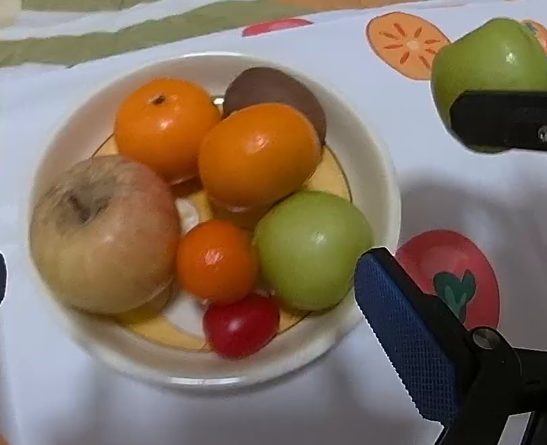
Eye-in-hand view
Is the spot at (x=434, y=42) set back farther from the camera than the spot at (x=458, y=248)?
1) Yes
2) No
1)
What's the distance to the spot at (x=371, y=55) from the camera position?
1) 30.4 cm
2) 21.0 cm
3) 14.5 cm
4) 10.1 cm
1)
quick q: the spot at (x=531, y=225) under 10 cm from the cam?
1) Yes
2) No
2)
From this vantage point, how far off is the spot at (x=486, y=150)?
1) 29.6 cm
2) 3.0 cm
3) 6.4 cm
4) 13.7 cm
4)
